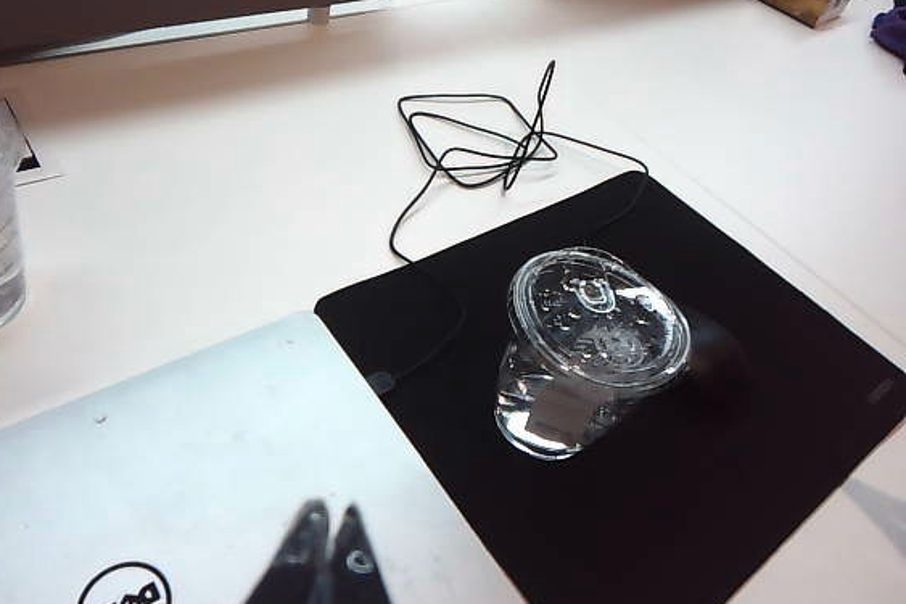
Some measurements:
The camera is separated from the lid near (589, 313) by 0.388 meters.
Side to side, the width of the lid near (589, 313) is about 0.093 meters.
